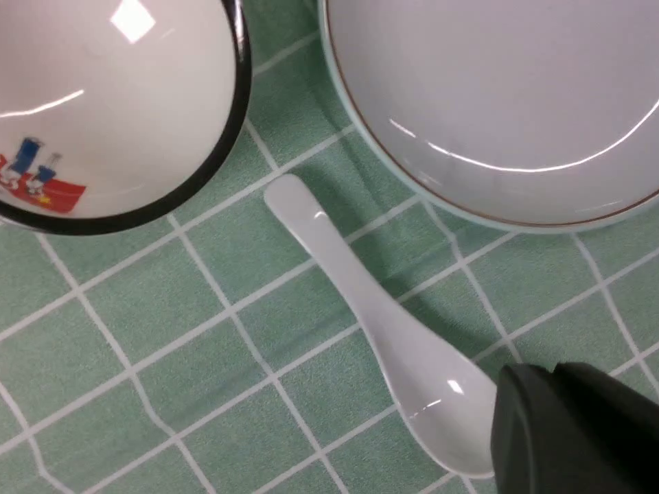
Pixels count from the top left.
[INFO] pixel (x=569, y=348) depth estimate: 28 centimetres.
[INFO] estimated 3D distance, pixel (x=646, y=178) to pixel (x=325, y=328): 15 centimetres.
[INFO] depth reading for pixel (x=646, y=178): 26 centimetres.
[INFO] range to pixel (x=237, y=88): 20 centimetres.
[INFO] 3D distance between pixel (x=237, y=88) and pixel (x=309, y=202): 6 centimetres.
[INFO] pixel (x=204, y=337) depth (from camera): 26 centimetres.
